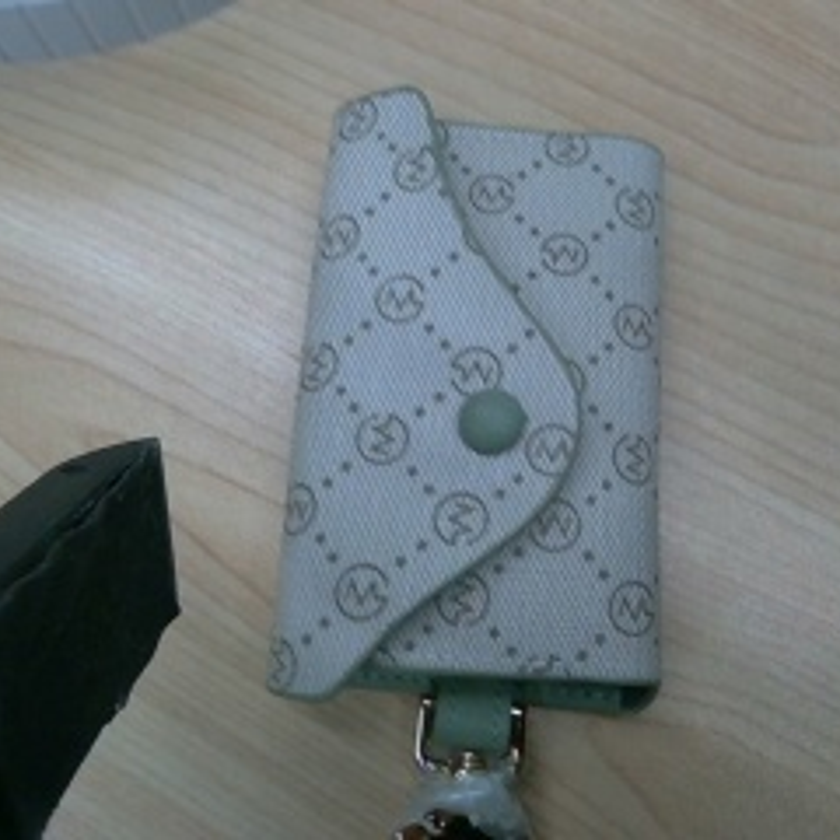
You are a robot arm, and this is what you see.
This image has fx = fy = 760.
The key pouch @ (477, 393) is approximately 60 mm in width.
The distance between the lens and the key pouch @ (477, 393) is 123 mm.
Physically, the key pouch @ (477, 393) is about 96 mm in length.
